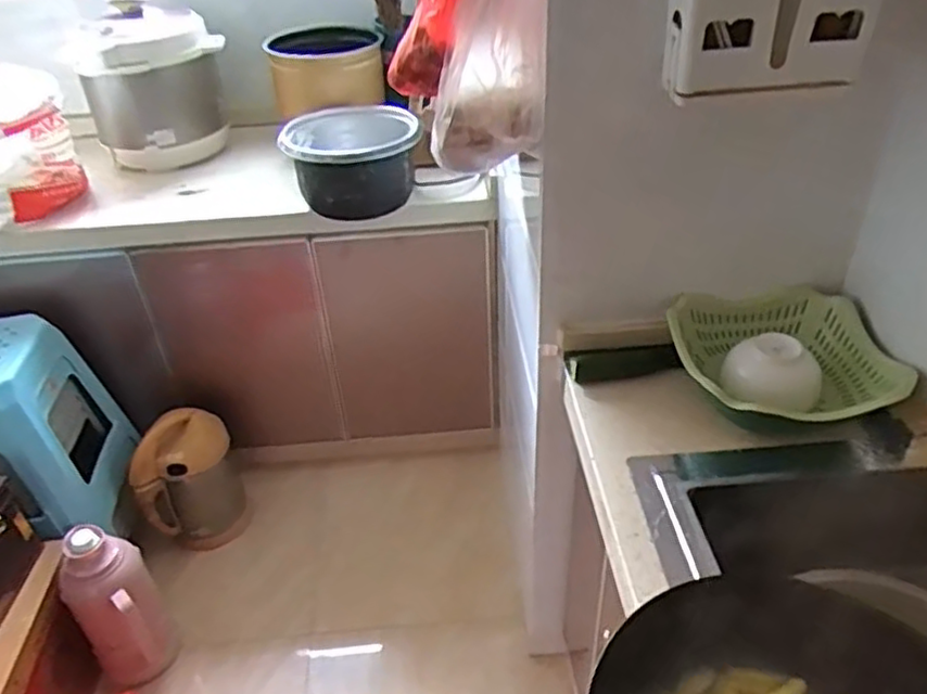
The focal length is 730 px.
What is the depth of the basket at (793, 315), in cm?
95.0
